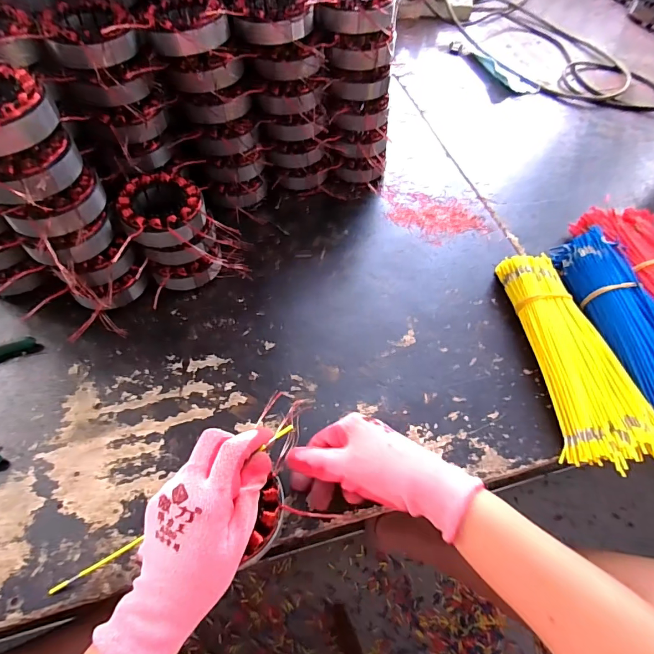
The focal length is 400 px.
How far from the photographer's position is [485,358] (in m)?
0.459

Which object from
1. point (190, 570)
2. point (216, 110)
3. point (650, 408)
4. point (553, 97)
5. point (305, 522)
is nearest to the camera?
point (190, 570)

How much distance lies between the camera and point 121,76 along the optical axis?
40.0 centimetres

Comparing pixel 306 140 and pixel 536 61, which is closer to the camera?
pixel 306 140

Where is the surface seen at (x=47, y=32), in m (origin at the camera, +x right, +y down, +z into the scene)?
(-0.258, -0.272, 0.361)

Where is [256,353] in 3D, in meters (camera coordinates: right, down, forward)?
(-0.078, 0.029, 0.448)

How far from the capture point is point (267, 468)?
1.023 ft

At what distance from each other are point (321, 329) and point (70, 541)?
0.999 feet

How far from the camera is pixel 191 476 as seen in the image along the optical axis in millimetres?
286

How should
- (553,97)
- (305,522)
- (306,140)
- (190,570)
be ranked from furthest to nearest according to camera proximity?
(553,97), (306,140), (305,522), (190,570)

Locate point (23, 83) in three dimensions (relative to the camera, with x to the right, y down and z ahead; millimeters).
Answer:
(-238, -191, 307)

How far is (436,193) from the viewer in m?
0.603

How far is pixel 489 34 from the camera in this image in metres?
0.897

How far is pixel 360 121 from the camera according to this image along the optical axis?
53.1cm

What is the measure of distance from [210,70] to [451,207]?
35.9 cm

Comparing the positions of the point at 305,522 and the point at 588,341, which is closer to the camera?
the point at 305,522

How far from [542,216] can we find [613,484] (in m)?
0.709

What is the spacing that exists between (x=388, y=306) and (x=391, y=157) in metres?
0.284

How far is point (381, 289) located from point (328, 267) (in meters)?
0.074

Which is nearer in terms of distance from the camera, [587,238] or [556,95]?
[587,238]

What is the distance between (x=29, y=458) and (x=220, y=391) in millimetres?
184

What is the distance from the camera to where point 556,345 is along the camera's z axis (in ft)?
1.416

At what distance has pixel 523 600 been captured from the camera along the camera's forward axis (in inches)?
10.60
